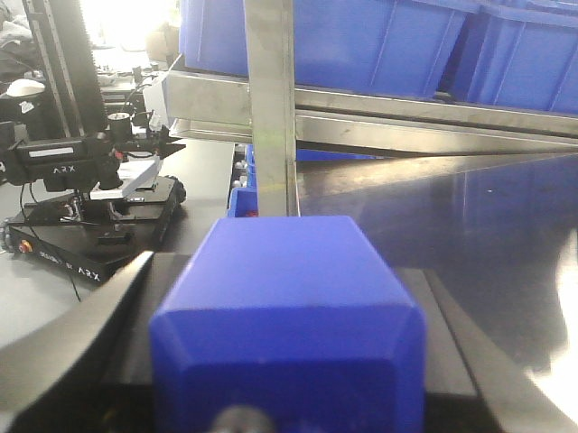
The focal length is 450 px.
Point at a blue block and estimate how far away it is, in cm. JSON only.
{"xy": [287, 320], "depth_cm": 6.7}
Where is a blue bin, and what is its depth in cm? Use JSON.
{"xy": [388, 47], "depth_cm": 71.3}
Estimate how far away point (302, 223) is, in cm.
11.0
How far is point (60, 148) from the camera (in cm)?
121.0
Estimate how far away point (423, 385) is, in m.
0.068
